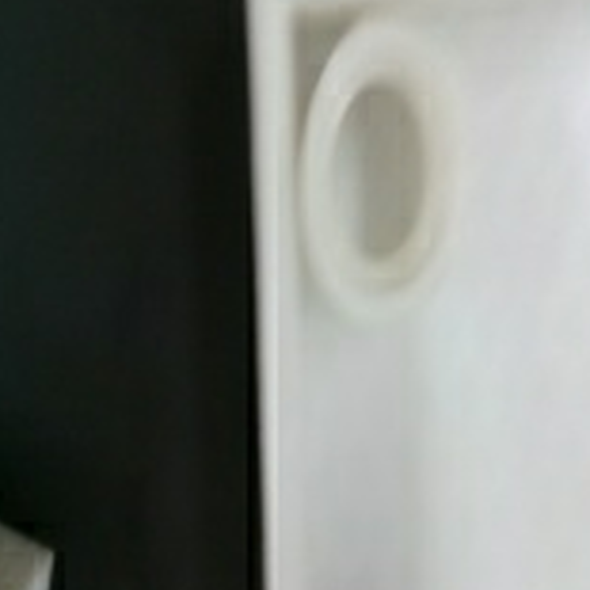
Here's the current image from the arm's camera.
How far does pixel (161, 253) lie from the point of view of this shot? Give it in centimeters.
Maybe 15.4 cm.
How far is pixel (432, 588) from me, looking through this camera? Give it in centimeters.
15.4 cm or so.
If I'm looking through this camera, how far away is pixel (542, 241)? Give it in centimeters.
Depth: 14.6 cm.
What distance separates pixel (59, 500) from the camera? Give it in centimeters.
Maybe 16.1 cm.
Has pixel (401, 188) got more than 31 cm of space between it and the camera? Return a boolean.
False
